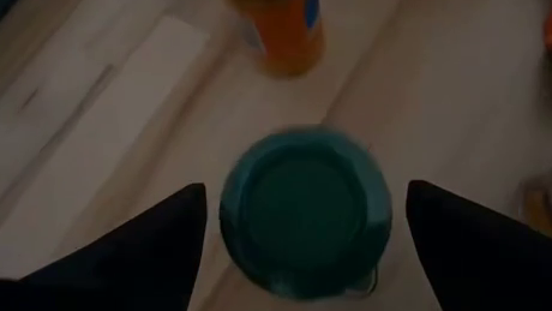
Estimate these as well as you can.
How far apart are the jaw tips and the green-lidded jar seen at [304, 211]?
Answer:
0.4in
